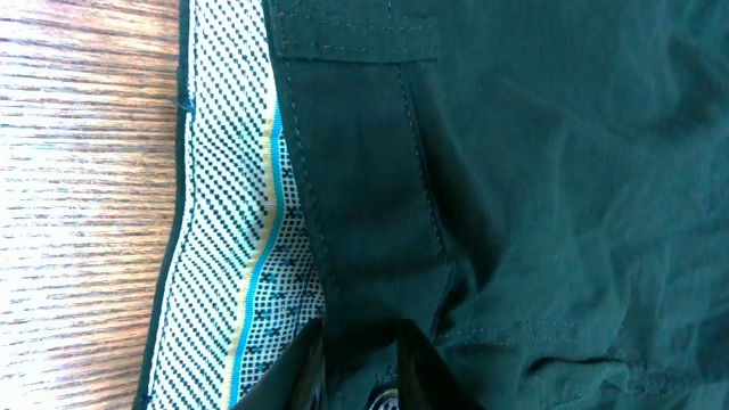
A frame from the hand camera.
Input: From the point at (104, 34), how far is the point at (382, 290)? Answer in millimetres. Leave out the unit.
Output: 90
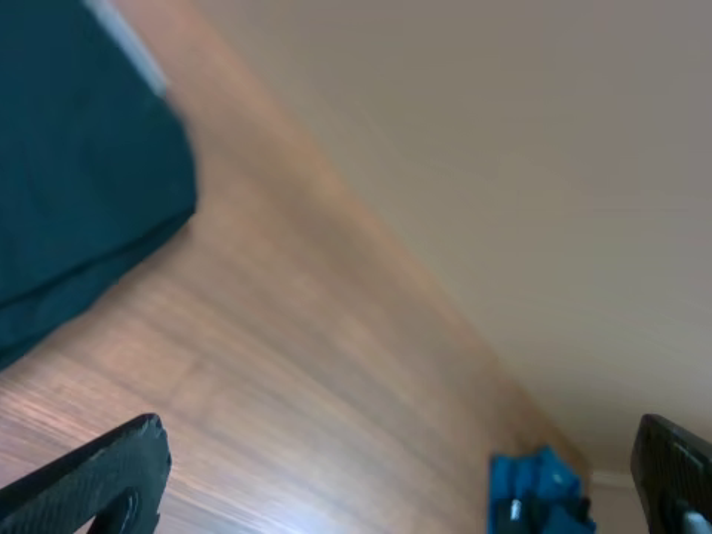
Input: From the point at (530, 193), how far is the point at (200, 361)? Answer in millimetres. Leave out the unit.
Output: 369
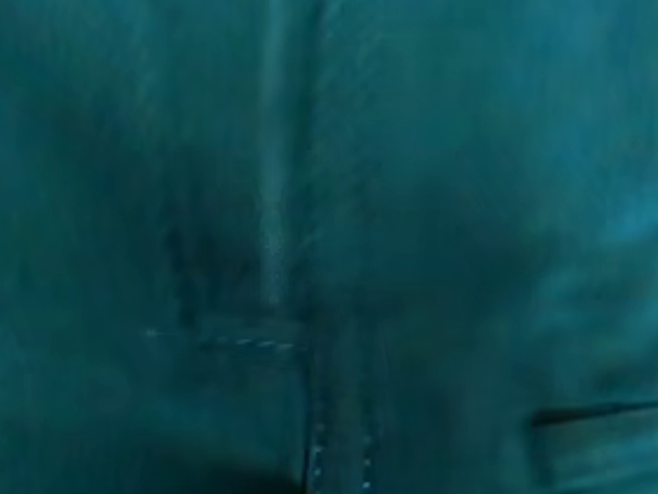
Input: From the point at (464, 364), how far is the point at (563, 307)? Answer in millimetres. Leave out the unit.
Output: 31
